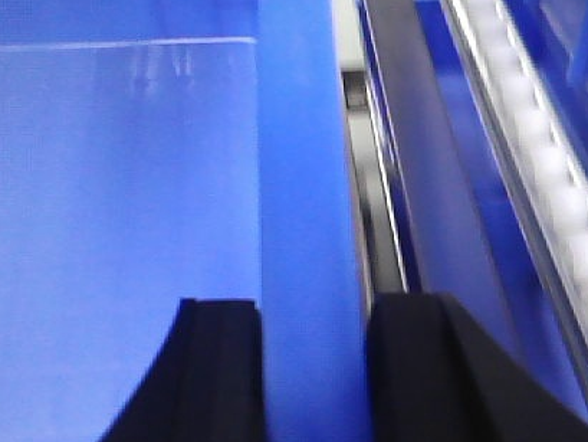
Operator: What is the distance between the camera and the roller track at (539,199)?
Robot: Roughly 43.9 centimetres.
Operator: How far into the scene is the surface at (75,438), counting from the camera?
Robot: Roughly 25.8 centimetres.
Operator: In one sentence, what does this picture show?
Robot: It shows a close, blurry view of two dark gripper fingers in front of a blue surface, with grey rails and a row of whitish rounded pieces to the right.
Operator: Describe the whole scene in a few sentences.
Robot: Smooth blue surfaces fill much of the view, with a raised blue strip running down the middle. On the right, grey rails run diagonally, one of them holding a row of whitish rounded pieces. Two dark gripper fingers reach in from the bottom edge.
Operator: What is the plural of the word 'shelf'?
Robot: Shelves
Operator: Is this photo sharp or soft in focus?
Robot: It is soft and blurry, with fuzzy edges and little fine detail.
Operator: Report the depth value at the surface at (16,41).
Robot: Roughly 32.0 centimetres.
